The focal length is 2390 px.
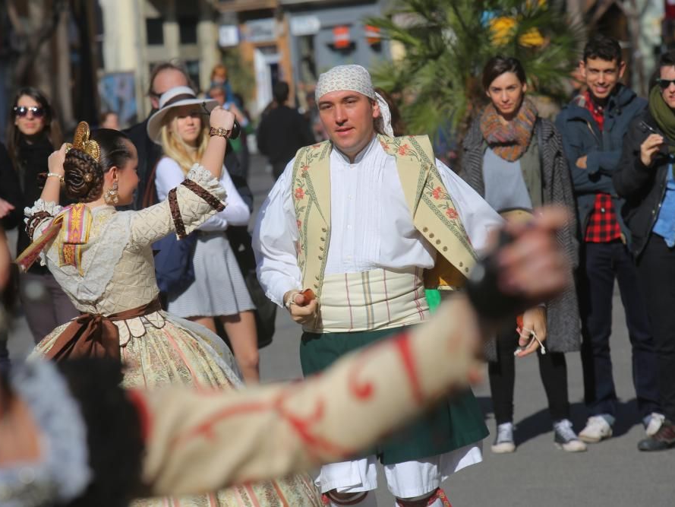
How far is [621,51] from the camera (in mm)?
12640

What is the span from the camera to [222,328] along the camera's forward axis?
12515 mm

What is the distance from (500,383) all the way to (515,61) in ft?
5.55

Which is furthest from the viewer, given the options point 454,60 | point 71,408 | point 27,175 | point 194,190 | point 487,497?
point 454,60

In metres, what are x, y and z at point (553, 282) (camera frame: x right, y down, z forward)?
(0.26, 0.03, 2.86)

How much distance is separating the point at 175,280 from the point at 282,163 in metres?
18.3

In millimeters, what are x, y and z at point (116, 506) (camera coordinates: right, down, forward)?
(-310, 354, 3346)

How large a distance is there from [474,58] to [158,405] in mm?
12731

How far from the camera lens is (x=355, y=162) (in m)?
8.54

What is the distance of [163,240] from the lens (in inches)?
464

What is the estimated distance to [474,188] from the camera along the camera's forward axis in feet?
39.5

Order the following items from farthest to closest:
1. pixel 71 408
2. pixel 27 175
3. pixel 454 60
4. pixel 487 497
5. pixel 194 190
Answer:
pixel 454 60 → pixel 27 175 → pixel 487 497 → pixel 194 190 → pixel 71 408

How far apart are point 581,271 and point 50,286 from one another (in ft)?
9.33

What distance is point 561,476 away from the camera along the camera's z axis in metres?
11.5

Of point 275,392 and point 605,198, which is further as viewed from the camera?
point 605,198

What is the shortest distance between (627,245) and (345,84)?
4.18 m

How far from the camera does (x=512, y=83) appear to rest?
476 inches

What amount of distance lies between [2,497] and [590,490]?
798cm

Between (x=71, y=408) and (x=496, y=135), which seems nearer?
(x=71, y=408)

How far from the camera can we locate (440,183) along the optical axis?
843 centimetres

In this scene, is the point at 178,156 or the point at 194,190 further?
the point at 178,156

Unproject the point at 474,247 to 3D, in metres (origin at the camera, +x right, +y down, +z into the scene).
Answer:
(0.49, -0.02, 8.52)

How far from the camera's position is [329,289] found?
8.41 m
